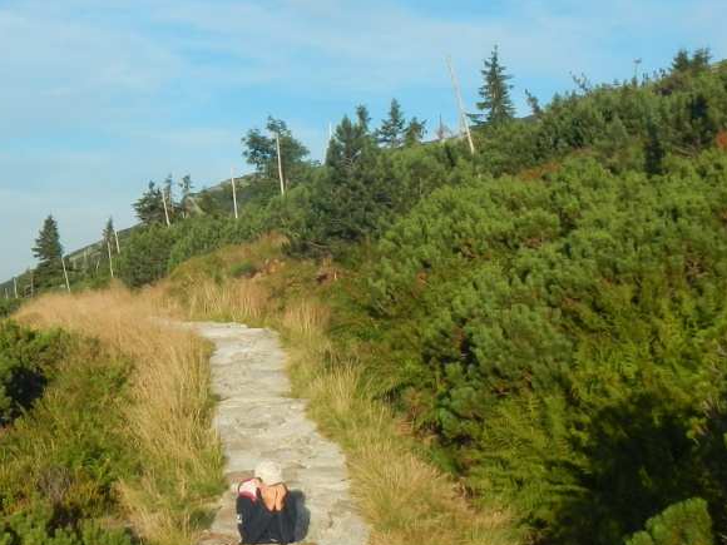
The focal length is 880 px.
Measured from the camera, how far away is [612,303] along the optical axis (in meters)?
6.41

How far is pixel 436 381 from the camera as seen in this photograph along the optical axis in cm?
770

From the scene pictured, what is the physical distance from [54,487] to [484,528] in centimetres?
328

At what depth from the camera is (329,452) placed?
7789 millimetres

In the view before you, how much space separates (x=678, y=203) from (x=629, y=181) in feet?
7.89

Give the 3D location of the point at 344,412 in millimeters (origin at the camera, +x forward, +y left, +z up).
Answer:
(8326, 211, -1291)

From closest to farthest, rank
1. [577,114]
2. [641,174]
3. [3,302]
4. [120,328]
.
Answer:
[641,174]
[120,328]
[577,114]
[3,302]

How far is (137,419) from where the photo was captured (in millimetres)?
8171

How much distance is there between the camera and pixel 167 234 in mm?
40921

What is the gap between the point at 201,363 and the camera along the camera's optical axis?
407 inches

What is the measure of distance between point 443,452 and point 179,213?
55546mm

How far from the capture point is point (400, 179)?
55.5ft

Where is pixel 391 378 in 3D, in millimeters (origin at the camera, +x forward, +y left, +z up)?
(8696, -233, -1013)

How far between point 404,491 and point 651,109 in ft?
45.6

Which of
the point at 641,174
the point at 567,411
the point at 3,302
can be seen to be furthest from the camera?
the point at 3,302

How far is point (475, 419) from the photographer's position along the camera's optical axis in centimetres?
666

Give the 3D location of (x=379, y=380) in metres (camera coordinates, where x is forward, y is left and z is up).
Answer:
(8.94, -0.12, -1.06)

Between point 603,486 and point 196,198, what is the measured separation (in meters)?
55.7

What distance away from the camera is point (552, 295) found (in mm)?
6736

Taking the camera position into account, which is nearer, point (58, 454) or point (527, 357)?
point (527, 357)

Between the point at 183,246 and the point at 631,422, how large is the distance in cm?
2999

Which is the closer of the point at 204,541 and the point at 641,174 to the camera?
the point at 204,541

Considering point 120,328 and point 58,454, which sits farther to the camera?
point 120,328
